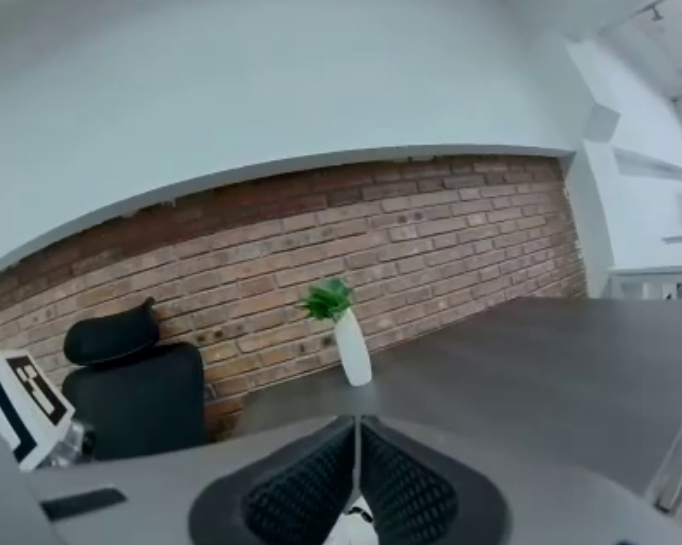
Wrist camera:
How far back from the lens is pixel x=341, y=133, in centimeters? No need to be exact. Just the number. 80
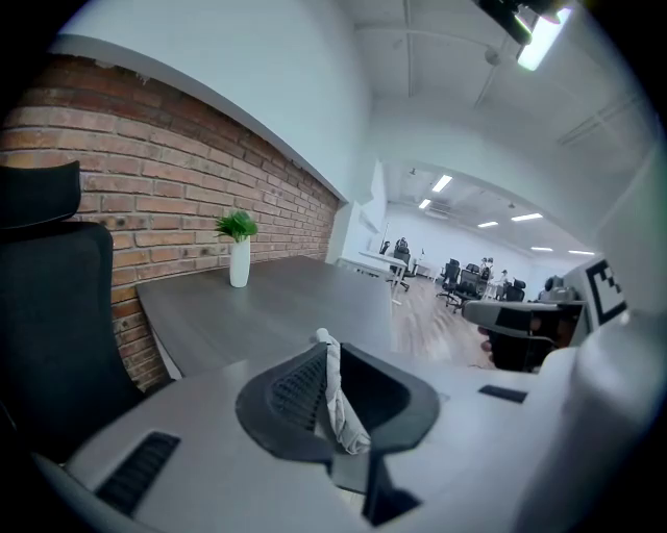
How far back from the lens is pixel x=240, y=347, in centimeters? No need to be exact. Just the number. 31
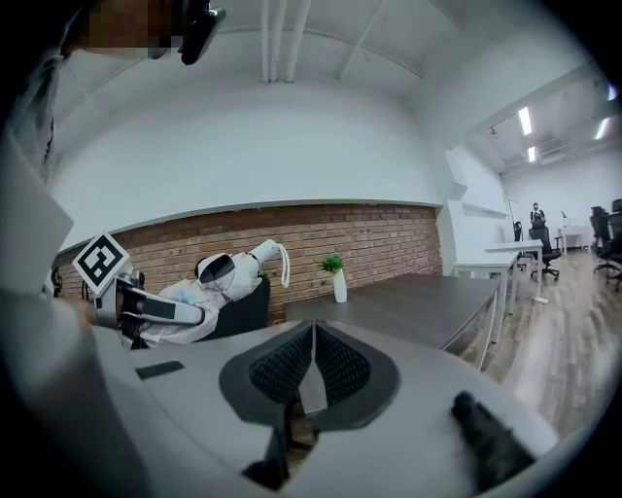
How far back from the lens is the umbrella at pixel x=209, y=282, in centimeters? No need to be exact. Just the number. 20
